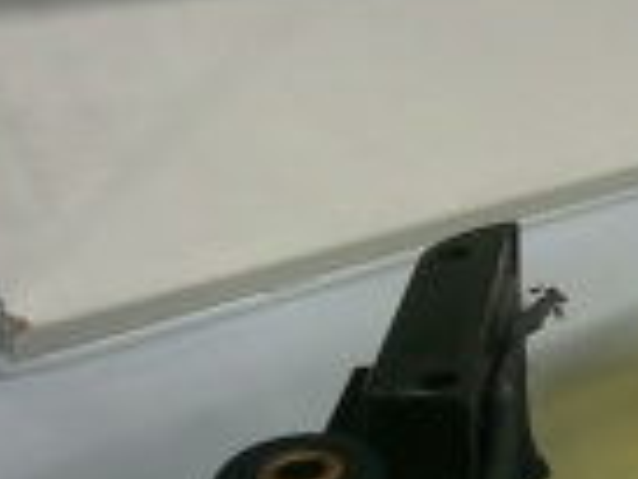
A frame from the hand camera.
The spot at <556, 6> sits 260 mm from the camera.
Measured in 3D, the distance from the spot at <402, 230> to the spot at <100, 109> is 63 mm.
The distance from the camera to the spot at <402, 230> is 208 mm.
From the spot at <34, 276> to the spot at <495, 127> it is 102 mm.
The 3D distance between the spot at <132, 313> and the spot at <281, 165> comes to 43 mm.
